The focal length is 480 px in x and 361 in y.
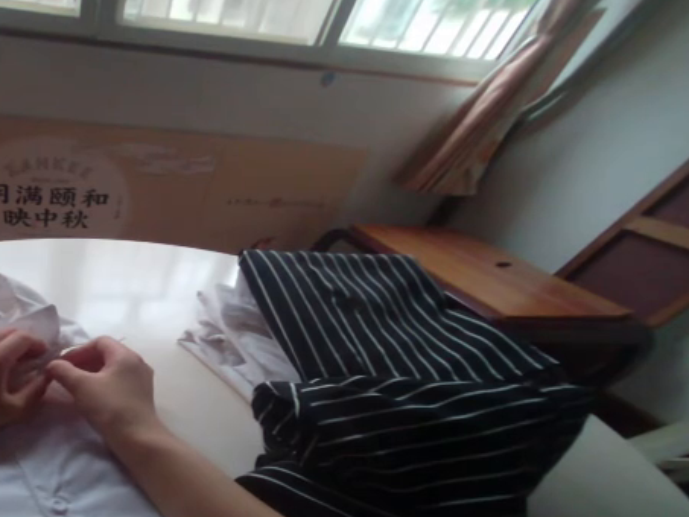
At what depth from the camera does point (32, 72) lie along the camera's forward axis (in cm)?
123.5

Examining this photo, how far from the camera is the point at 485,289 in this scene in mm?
1611

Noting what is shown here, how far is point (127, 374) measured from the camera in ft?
0.945

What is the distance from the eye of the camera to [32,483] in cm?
21.7

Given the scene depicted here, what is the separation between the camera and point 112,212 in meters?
1.539

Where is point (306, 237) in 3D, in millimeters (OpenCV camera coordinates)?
(-123, -107, 1943)

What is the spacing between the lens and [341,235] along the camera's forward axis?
1816 millimetres

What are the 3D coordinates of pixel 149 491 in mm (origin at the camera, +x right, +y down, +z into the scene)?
(-95, 178, 246)

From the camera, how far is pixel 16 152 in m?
1.295

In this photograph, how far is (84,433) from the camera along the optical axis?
270 millimetres

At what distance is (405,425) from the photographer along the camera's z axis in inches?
12.09
